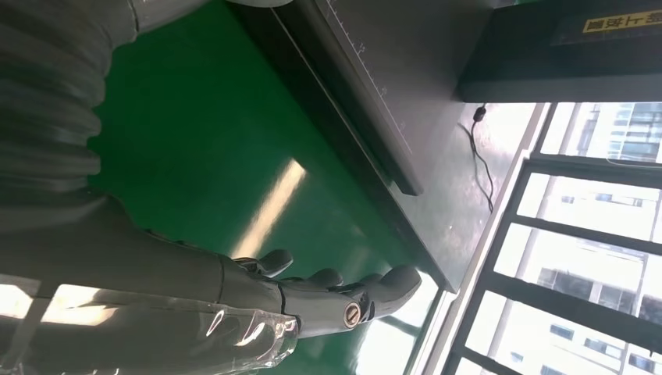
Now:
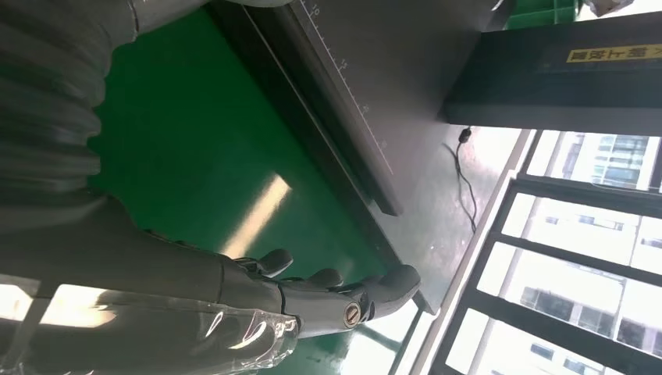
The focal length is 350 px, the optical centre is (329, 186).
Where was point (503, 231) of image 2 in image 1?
[519, 212]
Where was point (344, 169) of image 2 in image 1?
[364, 152]
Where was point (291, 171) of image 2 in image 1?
[308, 157]
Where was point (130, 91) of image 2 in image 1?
[158, 84]
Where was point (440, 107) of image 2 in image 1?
[456, 86]
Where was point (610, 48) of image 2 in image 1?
[627, 15]
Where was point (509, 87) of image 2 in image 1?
[524, 62]
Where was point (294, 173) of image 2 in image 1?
[312, 158]
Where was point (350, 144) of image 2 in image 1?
[370, 126]
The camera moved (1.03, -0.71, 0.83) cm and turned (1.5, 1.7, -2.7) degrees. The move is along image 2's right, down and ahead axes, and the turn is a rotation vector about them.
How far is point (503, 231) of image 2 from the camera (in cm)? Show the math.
Match in image 1: (519, 212)
Lens distortion: small
Corrected for the turn = (519, 212) rotated by (-1.5, -1.7, 2.7) degrees = (505, 229)
Parallax in x = 505 - 503 = 2 px, too small to triangulate
Depth ≈ 165.7 cm
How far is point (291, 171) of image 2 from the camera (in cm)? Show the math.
Match in image 1: (308, 157)
Lens distortion: small
Corrected for the turn = (308, 157) rotated by (-1.5, -1.7, 2.7) degrees = (299, 165)
Parallax in x = 299 - 291 = 8 px, too small to triangulate
Depth ≈ 34.3 cm
